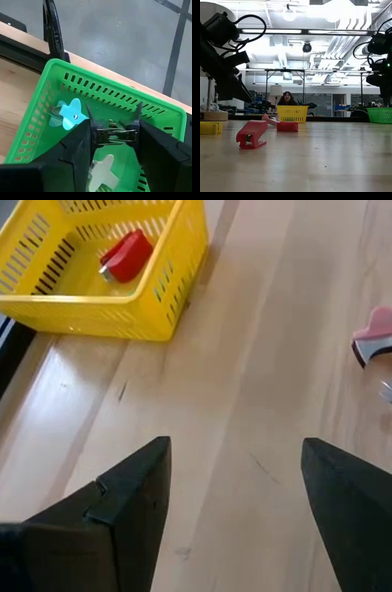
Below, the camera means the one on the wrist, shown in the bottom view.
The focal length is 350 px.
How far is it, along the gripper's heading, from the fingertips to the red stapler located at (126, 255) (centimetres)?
Approximately 18.4 centimetres.
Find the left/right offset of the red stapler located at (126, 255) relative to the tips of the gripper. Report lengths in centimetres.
7.1 centimetres left, roughly.
